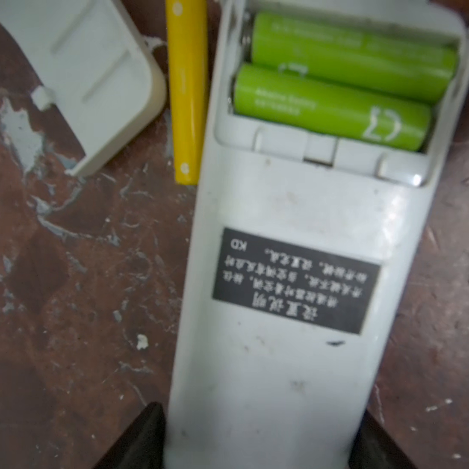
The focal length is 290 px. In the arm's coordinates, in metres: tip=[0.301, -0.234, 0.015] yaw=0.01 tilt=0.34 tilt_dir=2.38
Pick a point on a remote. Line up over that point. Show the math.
Remote: at (282, 355)
Spot straight below the gripper: (254, 422)
Gap right in the picture ≈ 0.010 m
Gap up in the picture ≈ 0.031 m
Picture right, in the arm's axes = (cos(yaw), sin(yaw)) = (cos(0.01), sin(0.01)) = (1.000, 0.010)
Picture up, in the arm's axes = (-sin(yaw), cos(yaw)) = (-0.010, 1.000)
Move = gap right × picture right + gap up × picture up = 0.010 × (1.000, 0.010) + 0.031 × (-0.010, 1.000) = (0.010, 0.031) m
New position = tip + move = (0.301, -0.234) + (0.010, 0.031) = (0.311, -0.203) m
Distance to move = √(0.010² + 0.031²) = 0.033 m
Lined up to begin with (within 0.02 m)? 0.033 ≥ 0.02, so no
